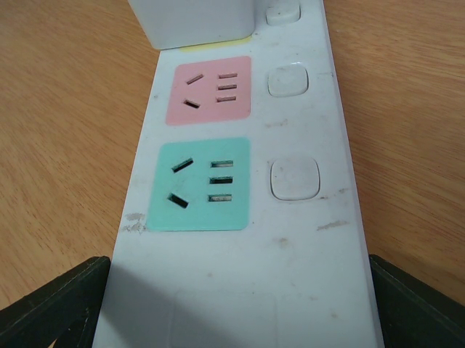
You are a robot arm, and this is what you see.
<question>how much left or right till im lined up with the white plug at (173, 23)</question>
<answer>Left 1.0 in.</answer>
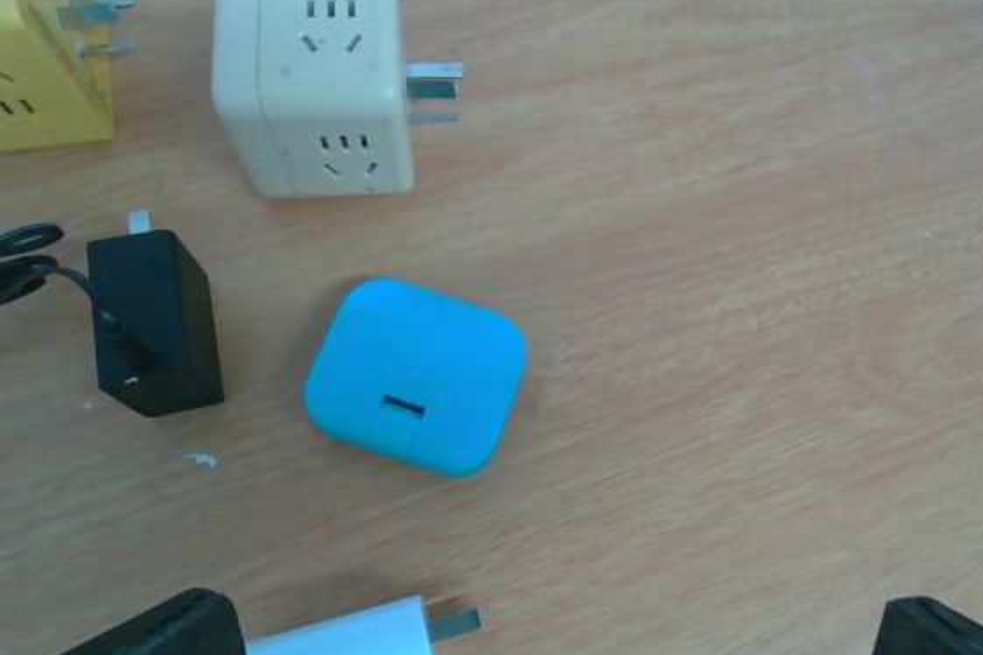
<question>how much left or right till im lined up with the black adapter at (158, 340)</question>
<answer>Left 4.7 in.</answer>
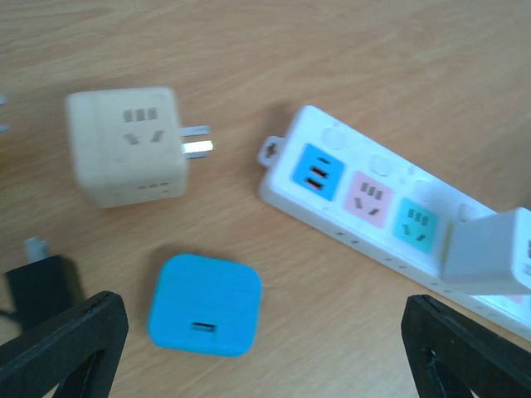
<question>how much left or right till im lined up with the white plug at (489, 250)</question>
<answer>Right 5.6 in.</answer>
